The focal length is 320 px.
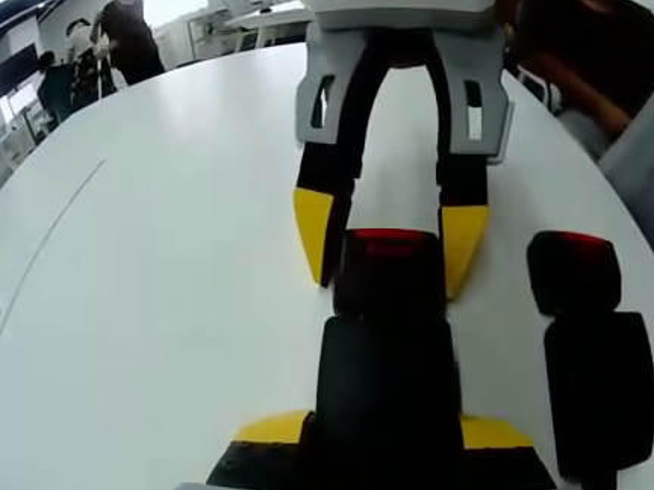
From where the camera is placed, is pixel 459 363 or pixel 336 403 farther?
pixel 459 363

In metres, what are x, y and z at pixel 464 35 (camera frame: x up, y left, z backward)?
(0.096, -0.057, -0.112)

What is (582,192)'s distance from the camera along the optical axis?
0.202 metres

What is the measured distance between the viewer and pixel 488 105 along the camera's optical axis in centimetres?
11.9

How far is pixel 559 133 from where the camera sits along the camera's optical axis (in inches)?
10.55

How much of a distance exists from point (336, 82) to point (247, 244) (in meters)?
0.110

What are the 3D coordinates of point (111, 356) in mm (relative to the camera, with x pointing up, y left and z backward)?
(-63, 133, -152)

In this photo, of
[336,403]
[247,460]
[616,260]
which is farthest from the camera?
[616,260]

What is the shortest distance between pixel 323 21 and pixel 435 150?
16.0 centimetres

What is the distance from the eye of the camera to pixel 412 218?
19.7 centimetres

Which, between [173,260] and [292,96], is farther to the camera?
[292,96]

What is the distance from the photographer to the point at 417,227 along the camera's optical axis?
0.629 ft

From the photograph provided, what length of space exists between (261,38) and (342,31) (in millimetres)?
2242

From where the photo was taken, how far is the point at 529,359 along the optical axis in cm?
12.6

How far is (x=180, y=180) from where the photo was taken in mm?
261

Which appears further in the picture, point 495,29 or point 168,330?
point 168,330

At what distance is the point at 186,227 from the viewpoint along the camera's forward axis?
21.6 cm

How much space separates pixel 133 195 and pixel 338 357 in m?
0.253

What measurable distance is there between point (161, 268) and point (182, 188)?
0.287 ft

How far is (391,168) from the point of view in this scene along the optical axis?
23.6 centimetres

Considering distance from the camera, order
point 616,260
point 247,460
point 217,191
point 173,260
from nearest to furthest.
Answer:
point 247,460 → point 616,260 → point 173,260 → point 217,191

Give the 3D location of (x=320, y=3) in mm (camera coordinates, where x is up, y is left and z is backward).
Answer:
(101, 7, -107)

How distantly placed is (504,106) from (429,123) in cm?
17.7
